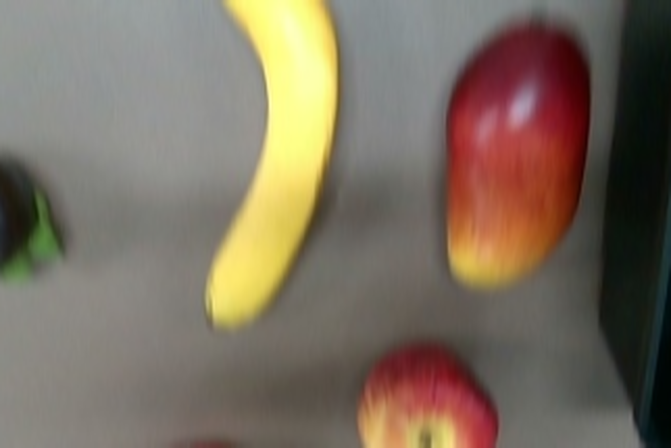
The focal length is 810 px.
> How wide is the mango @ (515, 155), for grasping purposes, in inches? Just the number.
2.4
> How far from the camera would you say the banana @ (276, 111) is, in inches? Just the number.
14.4
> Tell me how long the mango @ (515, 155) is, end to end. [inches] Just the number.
4.4
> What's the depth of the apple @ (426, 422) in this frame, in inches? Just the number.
15.4
